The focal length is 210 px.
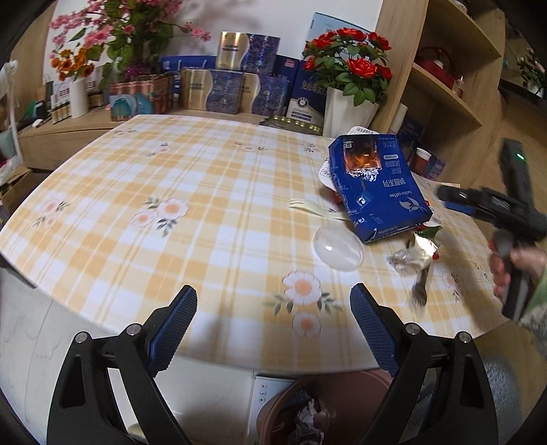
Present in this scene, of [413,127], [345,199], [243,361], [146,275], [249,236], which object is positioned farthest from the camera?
[413,127]

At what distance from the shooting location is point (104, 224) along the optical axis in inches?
7.42

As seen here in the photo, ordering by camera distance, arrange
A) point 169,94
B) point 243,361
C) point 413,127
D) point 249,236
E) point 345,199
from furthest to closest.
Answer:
point 413,127 → point 169,94 → point 345,199 → point 249,236 → point 243,361

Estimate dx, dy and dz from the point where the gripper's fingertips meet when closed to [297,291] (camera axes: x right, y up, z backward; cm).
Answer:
(2.4, -2.5, -6.0)

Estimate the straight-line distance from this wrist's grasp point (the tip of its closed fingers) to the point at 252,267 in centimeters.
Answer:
7.2

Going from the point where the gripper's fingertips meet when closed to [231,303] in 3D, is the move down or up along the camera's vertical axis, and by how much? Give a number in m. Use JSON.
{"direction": "down", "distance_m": 0.029}

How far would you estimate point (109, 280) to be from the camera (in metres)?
0.147

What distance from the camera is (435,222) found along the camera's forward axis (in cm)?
37.5

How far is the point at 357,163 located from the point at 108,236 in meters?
0.331

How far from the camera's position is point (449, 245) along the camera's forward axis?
324 millimetres

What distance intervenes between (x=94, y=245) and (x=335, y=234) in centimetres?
29.0

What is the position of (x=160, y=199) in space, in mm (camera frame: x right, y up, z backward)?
(-140, 35, -239)

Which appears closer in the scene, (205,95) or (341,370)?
(341,370)

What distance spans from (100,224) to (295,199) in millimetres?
264

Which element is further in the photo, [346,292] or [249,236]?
[249,236]

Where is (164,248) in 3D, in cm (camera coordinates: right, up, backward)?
(-10.6, -2.1, -19.0)

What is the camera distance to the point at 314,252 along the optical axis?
0.760 feet

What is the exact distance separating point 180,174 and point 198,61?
0.704m

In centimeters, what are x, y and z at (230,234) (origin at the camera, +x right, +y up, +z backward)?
(-4.4, -0.7, -22.5)

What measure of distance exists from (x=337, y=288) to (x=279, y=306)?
0.067 meters

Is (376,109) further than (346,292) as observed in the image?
Yes

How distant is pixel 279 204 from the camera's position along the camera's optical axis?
0.282 meters

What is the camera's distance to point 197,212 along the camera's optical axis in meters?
0.237

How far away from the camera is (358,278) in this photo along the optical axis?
216 mm

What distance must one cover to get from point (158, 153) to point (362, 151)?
0.339 metres

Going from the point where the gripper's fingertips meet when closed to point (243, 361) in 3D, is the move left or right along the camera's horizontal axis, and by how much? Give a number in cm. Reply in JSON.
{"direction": "left", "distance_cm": 2.1}

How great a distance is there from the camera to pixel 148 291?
0.507 ft
